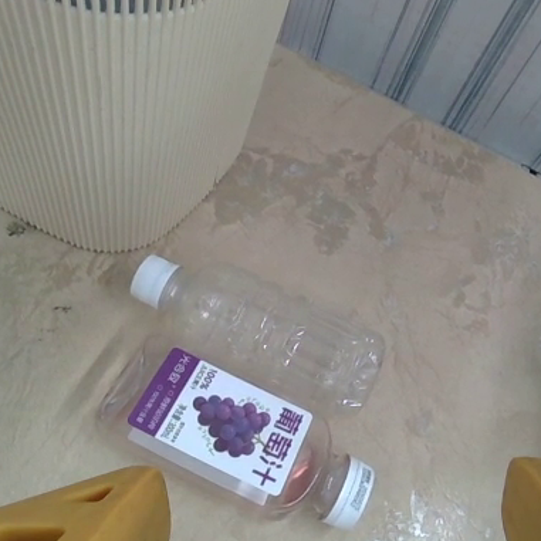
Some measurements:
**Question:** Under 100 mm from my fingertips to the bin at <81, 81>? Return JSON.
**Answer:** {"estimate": false}

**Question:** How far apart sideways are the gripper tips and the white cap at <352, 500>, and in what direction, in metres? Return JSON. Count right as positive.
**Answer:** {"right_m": 0.013}

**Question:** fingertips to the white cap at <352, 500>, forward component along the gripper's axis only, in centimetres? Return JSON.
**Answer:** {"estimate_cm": 15.6}

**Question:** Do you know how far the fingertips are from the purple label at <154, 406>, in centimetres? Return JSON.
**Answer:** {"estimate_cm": 23.5}

